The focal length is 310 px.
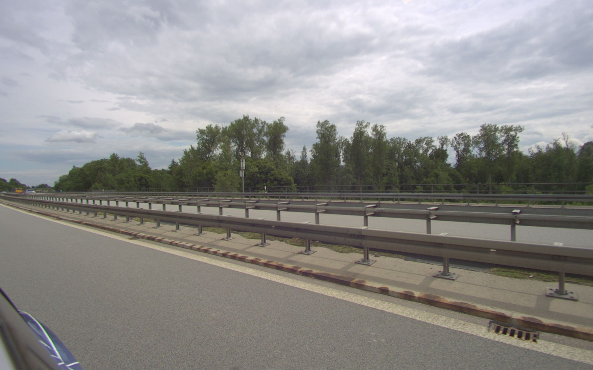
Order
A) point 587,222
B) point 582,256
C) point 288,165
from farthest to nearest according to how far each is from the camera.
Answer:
point 288,165
point 587,222
point 582,256

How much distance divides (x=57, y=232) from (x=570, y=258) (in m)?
13.4

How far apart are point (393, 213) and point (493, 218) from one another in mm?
1861

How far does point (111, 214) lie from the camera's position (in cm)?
1474

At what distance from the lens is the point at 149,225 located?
431 inches

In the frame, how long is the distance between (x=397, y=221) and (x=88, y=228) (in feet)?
37.4

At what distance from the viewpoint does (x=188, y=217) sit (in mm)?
8488

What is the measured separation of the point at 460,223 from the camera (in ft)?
27.5

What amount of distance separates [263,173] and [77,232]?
211 feet

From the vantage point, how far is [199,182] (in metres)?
74.1

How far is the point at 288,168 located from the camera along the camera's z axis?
7773cm

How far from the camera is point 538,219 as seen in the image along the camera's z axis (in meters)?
5.09

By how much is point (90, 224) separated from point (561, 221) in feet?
48.7

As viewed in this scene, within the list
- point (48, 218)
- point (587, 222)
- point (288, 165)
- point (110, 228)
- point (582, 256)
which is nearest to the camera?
point (582, 256)

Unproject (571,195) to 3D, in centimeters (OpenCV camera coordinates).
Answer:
(1283, 51, 1415)

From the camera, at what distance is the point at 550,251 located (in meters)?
3.62

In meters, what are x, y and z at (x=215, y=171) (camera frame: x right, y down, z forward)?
(-18.14, -2.83, 72.97)

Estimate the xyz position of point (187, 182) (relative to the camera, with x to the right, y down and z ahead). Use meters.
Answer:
(-24.97, -0.37, 74.06)

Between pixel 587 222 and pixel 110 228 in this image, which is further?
pixel 110 228

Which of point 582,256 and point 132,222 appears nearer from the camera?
point 582,256

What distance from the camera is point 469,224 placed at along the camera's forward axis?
8.50 m

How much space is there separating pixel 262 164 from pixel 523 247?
72.4 m

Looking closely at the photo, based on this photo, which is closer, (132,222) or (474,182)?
(132,222)
